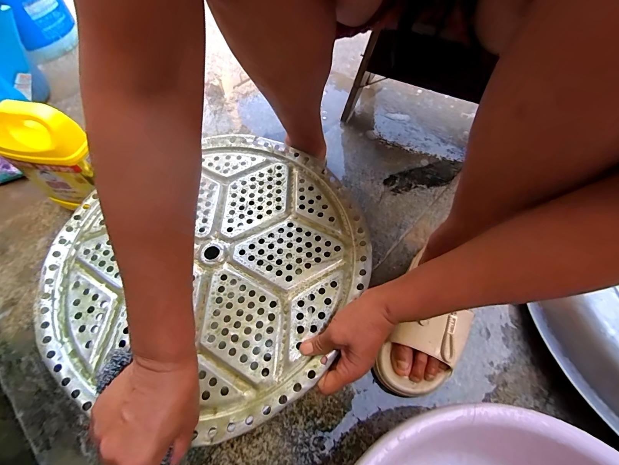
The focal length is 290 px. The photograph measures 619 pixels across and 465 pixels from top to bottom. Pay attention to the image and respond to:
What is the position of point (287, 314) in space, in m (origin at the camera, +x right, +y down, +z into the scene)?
(-0.029, 0.109, 0.389)

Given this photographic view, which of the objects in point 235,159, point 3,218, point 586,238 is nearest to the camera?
point 586,238

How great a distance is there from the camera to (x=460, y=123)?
720mm

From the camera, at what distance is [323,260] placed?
0.422m

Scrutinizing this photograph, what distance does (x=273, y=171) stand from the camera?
506 millimetres

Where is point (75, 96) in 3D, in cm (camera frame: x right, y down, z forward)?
(-62.1, -36.1, 77.6)

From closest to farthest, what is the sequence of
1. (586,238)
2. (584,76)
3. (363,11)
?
(584,76), (586,238), (363,11)

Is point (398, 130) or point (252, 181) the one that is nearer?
point (252, 181)

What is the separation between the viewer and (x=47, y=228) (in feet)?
1.856

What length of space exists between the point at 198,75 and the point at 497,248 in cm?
29.4

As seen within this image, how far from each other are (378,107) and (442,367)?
1.959ft

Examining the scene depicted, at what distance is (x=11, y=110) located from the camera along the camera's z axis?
1.307 ft

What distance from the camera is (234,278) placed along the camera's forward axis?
0.417m

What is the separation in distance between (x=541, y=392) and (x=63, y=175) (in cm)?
79.1

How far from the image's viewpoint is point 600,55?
0.155m

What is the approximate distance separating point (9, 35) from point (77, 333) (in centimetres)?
55.4

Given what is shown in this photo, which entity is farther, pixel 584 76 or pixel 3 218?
pixel 3 218

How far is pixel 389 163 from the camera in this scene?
64.9cm

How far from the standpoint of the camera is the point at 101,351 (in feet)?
1.202

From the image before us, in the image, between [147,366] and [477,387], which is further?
[477,387]

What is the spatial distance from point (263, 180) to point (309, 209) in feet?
0.324

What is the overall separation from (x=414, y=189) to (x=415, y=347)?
1.091 feet

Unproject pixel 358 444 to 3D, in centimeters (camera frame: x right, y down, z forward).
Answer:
(6.5, 28.1, 38.8)
